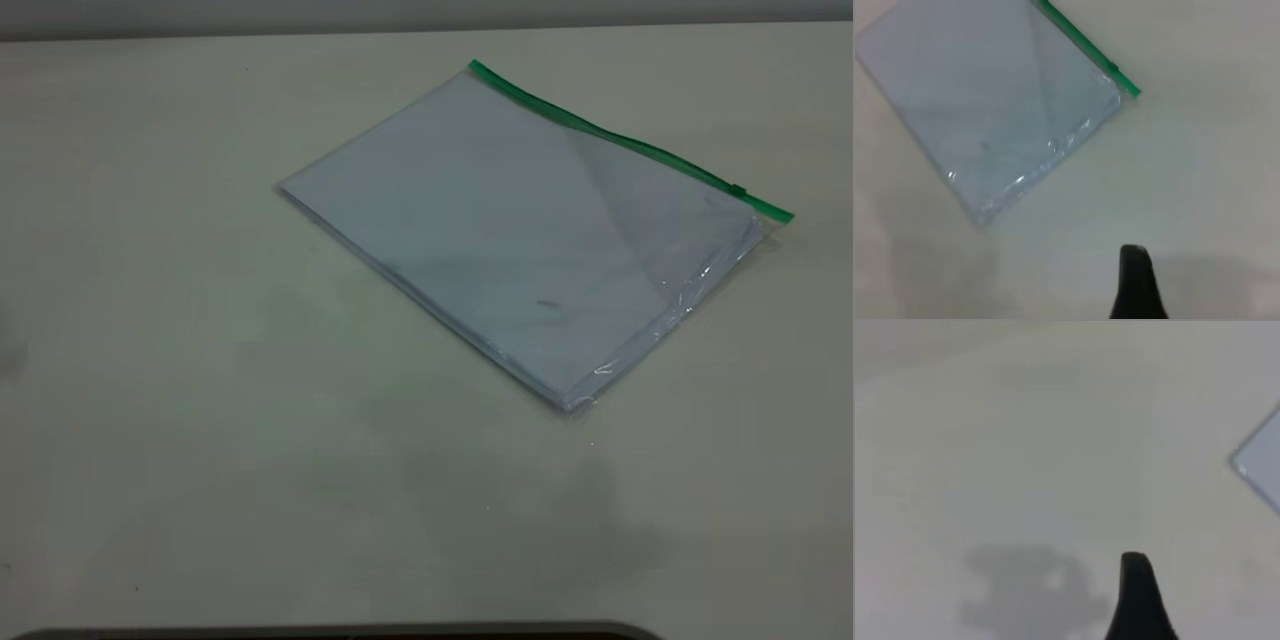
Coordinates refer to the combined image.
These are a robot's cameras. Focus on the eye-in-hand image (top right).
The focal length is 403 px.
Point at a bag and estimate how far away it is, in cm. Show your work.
Pixel: (988, 100)
Opposite edges: (913, 136), (1063, 15)
Size in the image = √((1063 − 913)² + (136 − 15)²) = 193 px
Physical size ≈ 21.8 cm
Depth = focal length × physical size / size in the image = 403 × 21.8 / 193 = 45.5 cm
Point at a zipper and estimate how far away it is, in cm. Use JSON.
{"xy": [1084, 43], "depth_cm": 45.1}
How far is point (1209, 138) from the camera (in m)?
0.41
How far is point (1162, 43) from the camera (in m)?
0.44
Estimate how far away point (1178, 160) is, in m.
0.41
